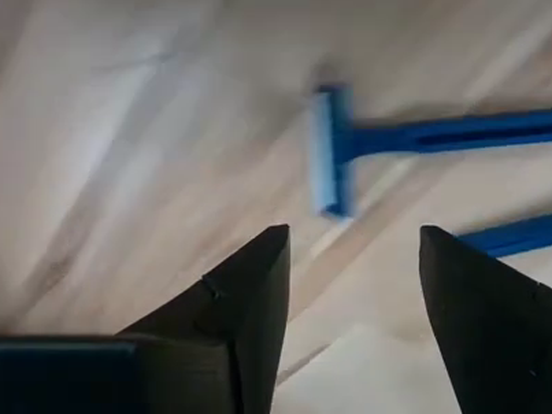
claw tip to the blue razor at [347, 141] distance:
0.04 m.
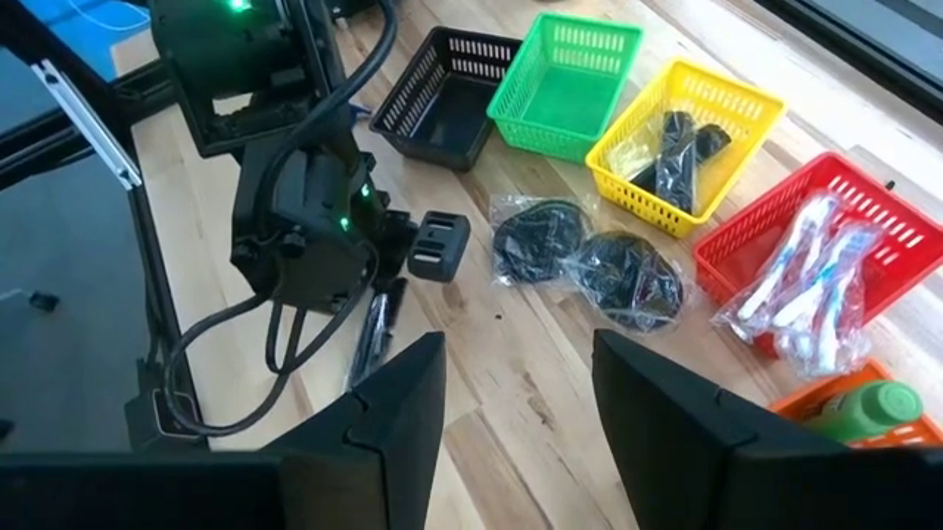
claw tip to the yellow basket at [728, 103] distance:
0.44 m.
